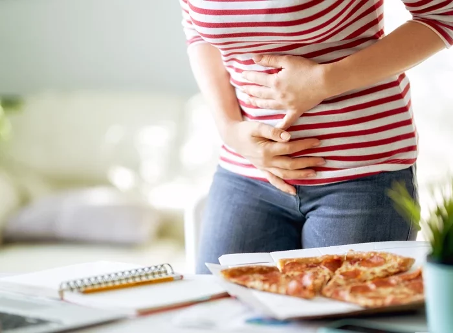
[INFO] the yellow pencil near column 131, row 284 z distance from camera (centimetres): 143.0
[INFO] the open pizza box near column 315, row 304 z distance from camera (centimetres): 130.6
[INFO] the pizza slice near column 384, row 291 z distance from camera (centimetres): 132.7
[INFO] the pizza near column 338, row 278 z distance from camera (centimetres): 138.3
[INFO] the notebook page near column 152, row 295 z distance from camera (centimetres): 139.4
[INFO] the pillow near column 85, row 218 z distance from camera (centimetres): 322.8
